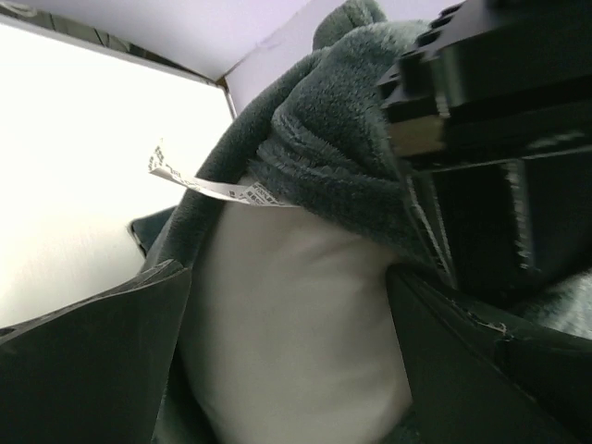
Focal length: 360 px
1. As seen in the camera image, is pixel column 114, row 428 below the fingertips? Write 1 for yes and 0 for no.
1
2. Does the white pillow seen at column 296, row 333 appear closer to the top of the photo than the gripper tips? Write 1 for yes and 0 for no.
0
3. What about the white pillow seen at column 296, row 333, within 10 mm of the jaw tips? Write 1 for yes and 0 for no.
0
